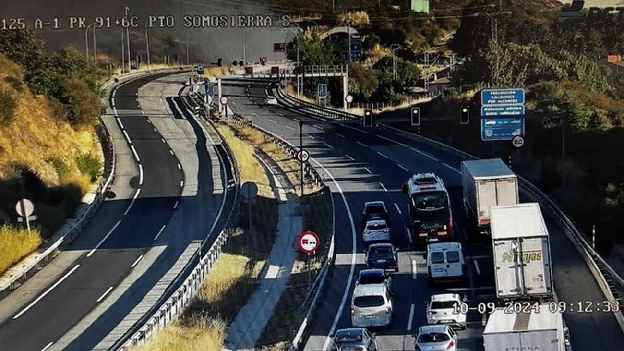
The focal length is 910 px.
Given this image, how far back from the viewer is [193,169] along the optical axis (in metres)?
48.6

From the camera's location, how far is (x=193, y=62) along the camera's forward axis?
149 ft

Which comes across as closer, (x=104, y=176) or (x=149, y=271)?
(x=149, y=271)

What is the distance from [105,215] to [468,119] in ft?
53.9

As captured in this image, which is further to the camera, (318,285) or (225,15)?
(225,15)

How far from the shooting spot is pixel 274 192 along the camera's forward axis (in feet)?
151

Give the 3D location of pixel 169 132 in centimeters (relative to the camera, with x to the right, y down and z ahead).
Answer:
(-915, -274, 5809)

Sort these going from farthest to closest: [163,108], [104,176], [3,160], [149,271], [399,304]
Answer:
[163,108], [104,176], [3,160], [149,271], [399,304]

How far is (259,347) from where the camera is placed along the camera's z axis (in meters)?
25.2

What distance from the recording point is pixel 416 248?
32969mm

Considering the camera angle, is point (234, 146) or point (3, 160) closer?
point (3, 160)

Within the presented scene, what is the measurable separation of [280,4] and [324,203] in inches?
356

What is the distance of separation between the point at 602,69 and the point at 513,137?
22.3 feet

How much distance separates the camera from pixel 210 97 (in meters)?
58.3

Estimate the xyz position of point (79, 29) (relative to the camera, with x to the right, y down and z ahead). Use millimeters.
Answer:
(-10336, -6520, 40375)

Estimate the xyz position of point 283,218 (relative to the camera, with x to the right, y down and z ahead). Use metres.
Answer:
(-1.31, 1.96, 41.69)

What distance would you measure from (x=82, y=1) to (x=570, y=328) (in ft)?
81.4

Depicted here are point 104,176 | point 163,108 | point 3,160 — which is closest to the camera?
point 3,160

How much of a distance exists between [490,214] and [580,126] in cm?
1335

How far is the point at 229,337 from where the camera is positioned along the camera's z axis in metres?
27.0

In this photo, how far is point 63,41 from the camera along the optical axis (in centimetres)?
4425

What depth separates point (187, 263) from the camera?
3266cm

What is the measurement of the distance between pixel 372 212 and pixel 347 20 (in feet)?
32.5
